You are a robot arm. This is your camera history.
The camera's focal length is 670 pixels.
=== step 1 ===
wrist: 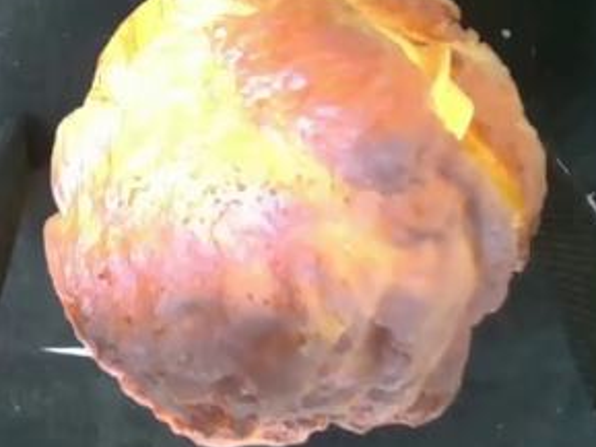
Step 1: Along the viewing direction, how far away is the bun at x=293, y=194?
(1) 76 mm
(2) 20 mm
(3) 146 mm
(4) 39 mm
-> 1
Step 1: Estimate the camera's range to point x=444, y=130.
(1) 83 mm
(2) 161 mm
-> 1
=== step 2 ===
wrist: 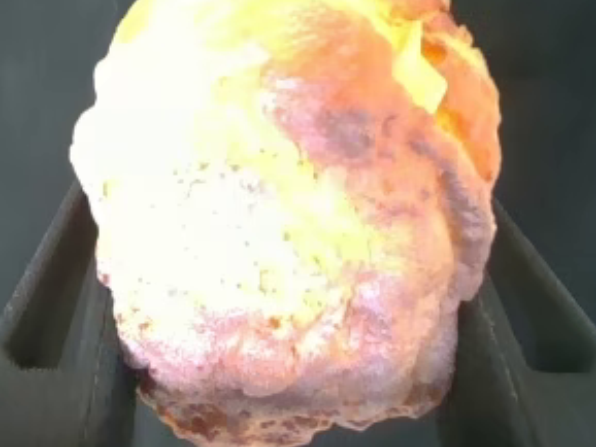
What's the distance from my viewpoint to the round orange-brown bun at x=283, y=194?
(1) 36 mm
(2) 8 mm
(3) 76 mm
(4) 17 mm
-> 3
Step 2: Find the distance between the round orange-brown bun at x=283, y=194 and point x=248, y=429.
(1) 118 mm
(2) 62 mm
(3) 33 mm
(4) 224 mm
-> 3
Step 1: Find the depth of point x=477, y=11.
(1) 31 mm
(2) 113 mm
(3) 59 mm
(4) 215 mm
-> 2
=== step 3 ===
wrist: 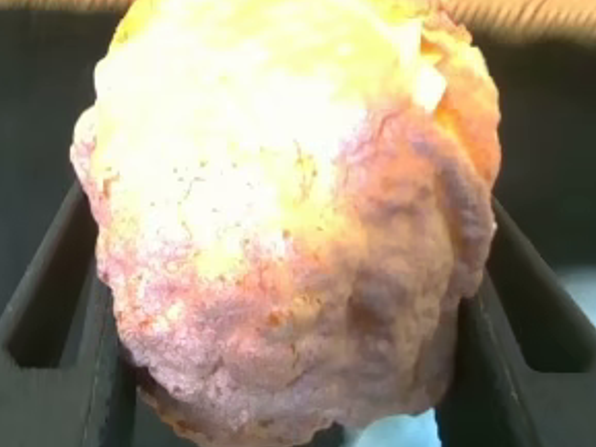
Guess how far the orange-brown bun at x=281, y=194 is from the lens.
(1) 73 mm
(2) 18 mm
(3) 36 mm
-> 1
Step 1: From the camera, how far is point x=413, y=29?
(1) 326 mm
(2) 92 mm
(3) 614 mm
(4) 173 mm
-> 2
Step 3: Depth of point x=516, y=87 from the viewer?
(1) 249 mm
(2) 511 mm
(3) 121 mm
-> 1
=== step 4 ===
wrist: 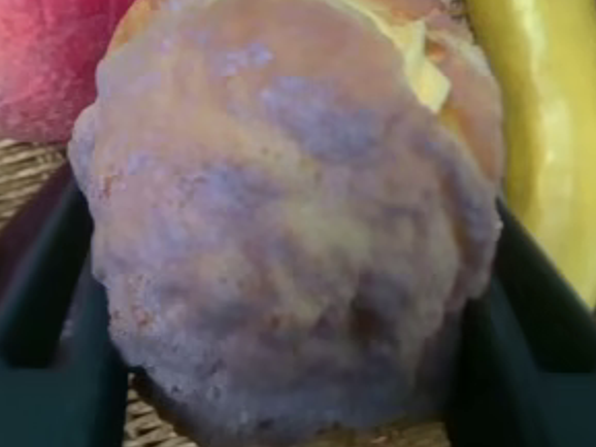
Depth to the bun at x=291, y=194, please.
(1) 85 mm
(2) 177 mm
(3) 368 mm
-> 1
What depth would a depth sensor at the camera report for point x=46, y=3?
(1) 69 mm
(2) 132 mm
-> 2
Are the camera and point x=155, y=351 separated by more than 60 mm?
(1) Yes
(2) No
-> 1
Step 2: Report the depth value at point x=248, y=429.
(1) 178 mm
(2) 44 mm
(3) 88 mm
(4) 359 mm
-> 3
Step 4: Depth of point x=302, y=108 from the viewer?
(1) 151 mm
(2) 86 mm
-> 2
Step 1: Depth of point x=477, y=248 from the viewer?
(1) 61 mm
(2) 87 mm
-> 2
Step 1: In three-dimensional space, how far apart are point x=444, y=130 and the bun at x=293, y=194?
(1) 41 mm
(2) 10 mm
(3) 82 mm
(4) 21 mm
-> 4
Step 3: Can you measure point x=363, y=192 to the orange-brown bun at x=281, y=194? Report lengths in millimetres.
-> 9 mm
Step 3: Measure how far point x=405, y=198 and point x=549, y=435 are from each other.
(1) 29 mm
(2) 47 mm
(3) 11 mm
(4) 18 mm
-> 1
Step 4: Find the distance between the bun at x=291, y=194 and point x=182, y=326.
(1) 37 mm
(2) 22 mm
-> 2
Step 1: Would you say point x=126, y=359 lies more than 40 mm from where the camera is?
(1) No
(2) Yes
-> 2
